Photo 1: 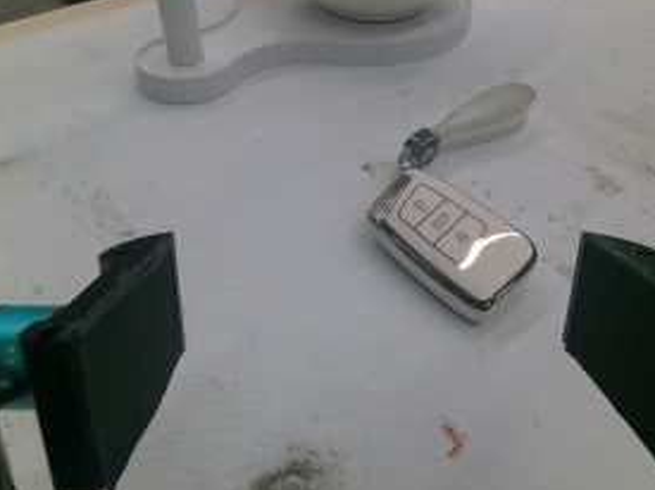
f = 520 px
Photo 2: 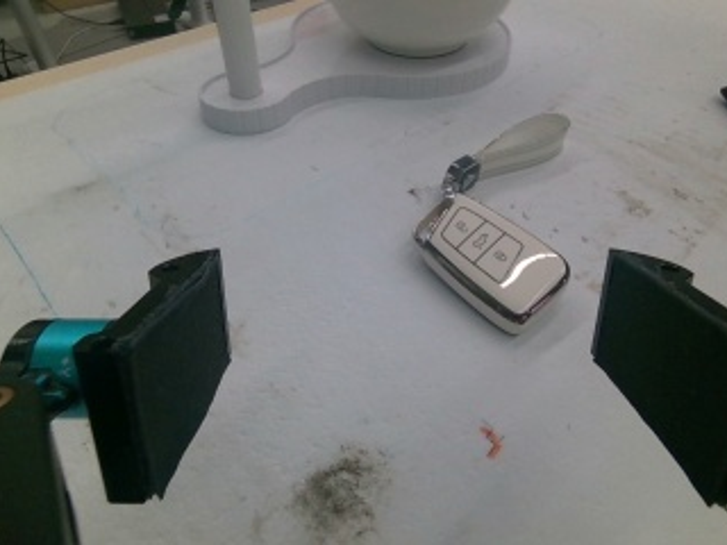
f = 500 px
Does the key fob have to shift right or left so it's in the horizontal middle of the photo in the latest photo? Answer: left
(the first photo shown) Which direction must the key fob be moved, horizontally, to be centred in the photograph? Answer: left
